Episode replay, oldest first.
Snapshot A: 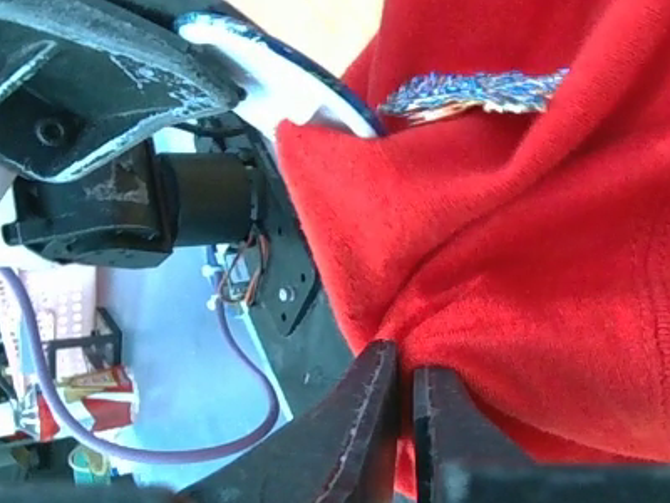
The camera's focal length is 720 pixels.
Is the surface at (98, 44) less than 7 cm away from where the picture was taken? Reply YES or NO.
NO
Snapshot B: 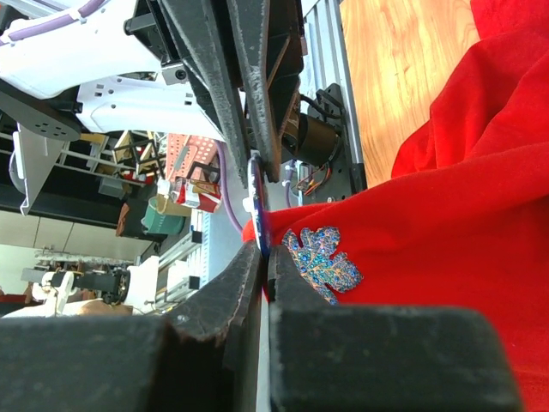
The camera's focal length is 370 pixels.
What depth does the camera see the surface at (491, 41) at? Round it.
Roughly 31 cm.
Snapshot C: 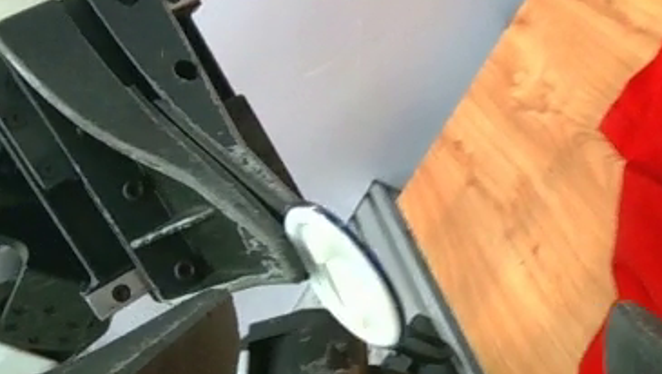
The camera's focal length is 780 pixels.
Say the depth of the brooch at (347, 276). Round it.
About 19 cm.
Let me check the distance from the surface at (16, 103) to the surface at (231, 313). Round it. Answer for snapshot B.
Straight line: 42 cm.
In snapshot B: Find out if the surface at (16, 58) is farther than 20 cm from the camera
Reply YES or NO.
YES
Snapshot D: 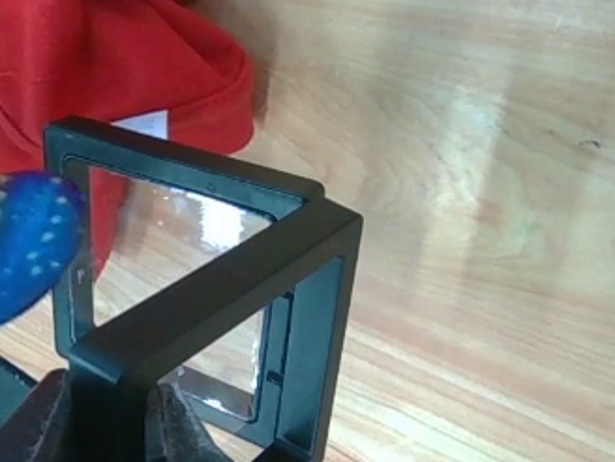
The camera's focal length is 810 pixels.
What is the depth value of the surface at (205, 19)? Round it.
The surface at (205, 19) sits about 24 cm away.
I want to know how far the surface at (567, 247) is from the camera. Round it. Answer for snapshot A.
The depth is 13 cm.
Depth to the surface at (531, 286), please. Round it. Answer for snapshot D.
Depth: 22 cm.
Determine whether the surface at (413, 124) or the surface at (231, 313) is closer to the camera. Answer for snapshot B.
The closer one is the surface at (231, 313).
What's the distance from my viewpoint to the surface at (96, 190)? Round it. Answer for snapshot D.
Around 19 cm.
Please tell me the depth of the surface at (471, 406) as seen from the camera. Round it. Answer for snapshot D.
I'd say 24 cm.
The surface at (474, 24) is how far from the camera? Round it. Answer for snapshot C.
I'd estimate 73 cm.
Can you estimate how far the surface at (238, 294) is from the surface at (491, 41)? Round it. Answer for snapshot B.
Best guess: 34 cm.
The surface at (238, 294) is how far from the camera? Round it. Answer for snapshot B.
Maybe 9 cm.
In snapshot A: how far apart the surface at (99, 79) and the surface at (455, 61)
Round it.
7 cm
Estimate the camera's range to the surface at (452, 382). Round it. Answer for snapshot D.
Estimated at 24 cm.
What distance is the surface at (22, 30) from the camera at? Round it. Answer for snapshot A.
Looks like 15 cm.
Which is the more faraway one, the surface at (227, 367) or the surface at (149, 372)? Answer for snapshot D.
The surface at (227, 367) lies farther out.
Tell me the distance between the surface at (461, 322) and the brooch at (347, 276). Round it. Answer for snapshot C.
The distance is about 41 cm.
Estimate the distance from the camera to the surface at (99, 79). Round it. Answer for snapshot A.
I'd estimate 15 cm.
